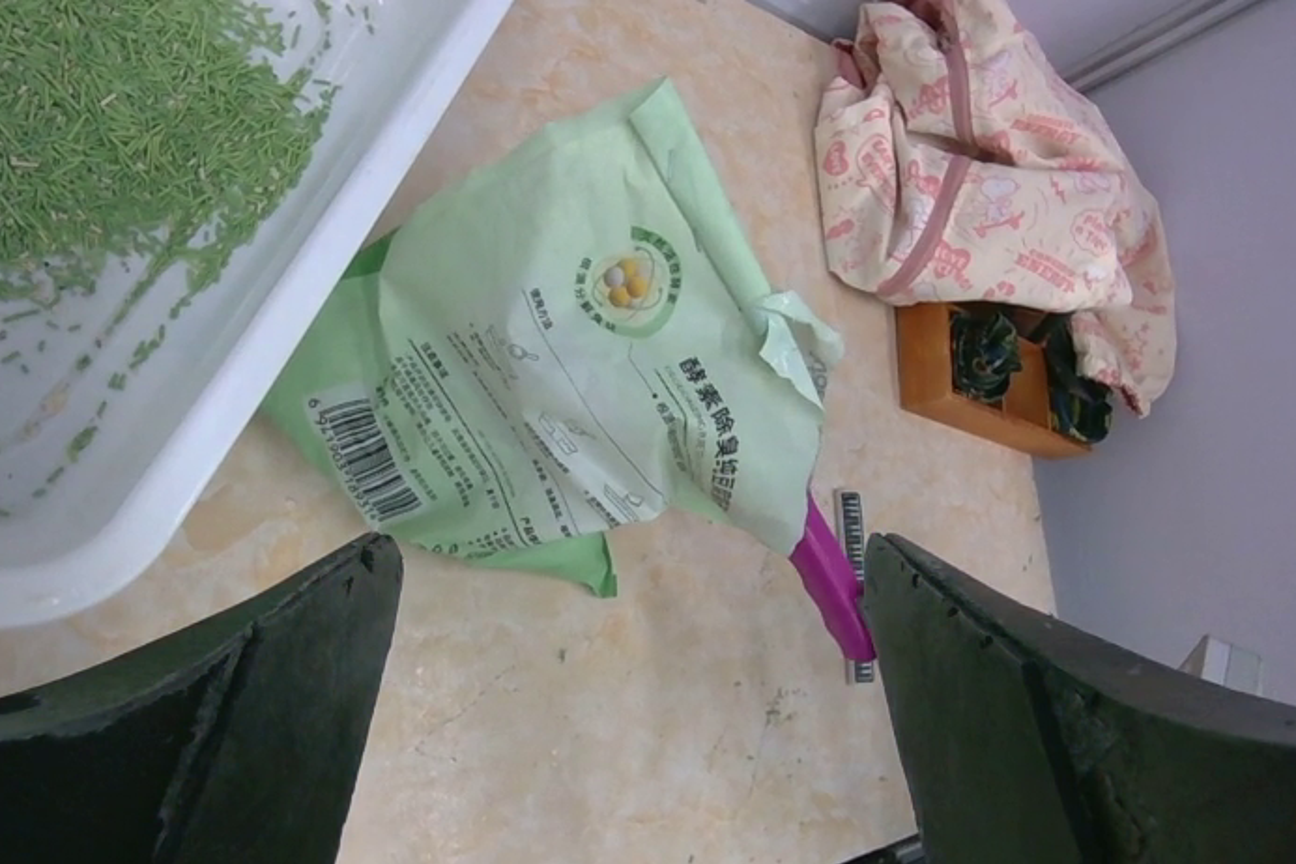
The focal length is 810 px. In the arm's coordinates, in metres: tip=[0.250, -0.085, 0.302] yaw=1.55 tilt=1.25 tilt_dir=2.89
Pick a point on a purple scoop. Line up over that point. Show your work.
Purple scoop: at (818, 556)
Where the gripper would land: (278, 644)
Gap right in the image ≈ 0.237 m
Gap up in the image ≈ 0.049 m
Image right, in the arm's axes = (cos(yaw), sin(yaw)) = (cos(1.55), sin(1.55)) = (0.021, 1.000)
Image up, in the arm's axes = (-sin(yaw), cos(yaw)) = (-1.000, 0.021)
Move = gap right × image right + gap up × image up = 0.237 × (0.021, 1.000) + 0.049 × (-1.000, 0.021) = (-0.044, 0.238) m
Target = tip + move = (0.250, -0.085) + (-0.044, 0.238) = (0.206, 0.153) m
Length of the move = √((-0.044)² + 0.238²) = 0.242 m
Lined up already (within 0.02 m)? 0.242 ≥ 0.02, so no
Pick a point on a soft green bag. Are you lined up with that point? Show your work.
Soft green bag: at (543, 382)
Where the gripper would land: (278, 644)
Gap right in the image ≈ 0.065 m
Gap up in the image ≈ 0.103 m
Image right, in the arm's axes = (cos(yaw), sin(yaw)) = (cos(1.55), sin(1.55)) = (0.021, 1.000)
Image up, in the arm's axes = (-sin(yaw), cos(yaw)) = (-1.000, 0.021)
Move = gap right × image right + gap up × image up = 0.065 × (0.021, 1.000) + 0.103 × (-1.000, 0.021) = (-0.102, 0.067) m
Target = tip + move = (0.250, -0.085) + (-0.102, 0.067) = (0.148, -0.018) m
Length of the move = √((-0.102)² + 0.067²) = 0.122 m
Lined up (within 0.02 m)? 0.122 ≥ 0.02, so no
